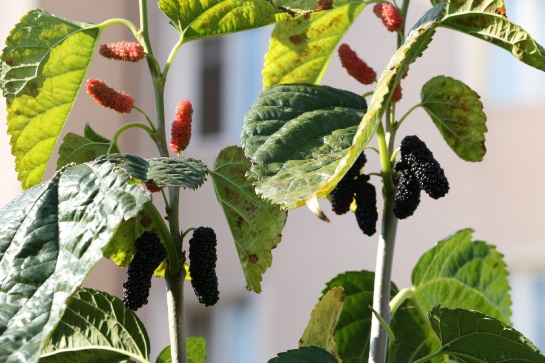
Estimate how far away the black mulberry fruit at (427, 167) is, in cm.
120.6
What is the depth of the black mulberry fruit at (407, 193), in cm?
119.6
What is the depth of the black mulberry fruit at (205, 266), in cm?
118.8
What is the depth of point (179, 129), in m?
1.221
